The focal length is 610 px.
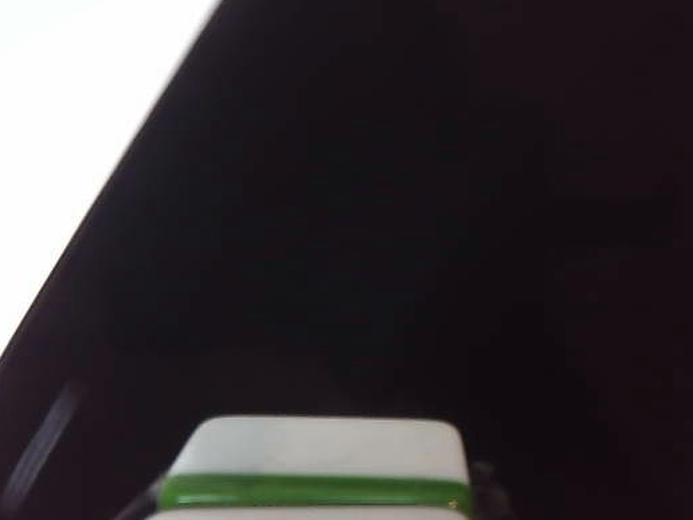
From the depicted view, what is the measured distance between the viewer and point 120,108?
163 millimetres

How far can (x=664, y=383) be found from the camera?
0.169 m

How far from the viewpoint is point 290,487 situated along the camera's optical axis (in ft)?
0.257

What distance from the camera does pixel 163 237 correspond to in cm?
16.6

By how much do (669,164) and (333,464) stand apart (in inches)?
4.91

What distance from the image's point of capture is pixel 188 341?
0.173 metres

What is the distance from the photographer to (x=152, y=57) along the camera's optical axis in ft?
0.524

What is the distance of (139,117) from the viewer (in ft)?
0.536

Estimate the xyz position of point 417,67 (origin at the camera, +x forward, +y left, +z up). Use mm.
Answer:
(153, -18, 49)

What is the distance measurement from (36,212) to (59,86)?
3.4 centimetres

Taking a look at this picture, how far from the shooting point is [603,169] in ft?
0.514

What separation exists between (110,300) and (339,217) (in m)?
0.066

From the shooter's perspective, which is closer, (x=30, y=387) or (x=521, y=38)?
(x=521, y=38)

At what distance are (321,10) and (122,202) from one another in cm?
7.1

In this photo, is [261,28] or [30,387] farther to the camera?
[30,387]

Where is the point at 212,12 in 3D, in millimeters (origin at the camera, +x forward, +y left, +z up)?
(154, 33, 62)

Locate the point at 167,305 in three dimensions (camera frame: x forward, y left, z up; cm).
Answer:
(17.1, 4.9, -1.2)

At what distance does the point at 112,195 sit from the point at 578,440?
14.6 cm

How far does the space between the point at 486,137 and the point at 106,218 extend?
0.335 feet

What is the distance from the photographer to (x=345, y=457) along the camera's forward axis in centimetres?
8.5
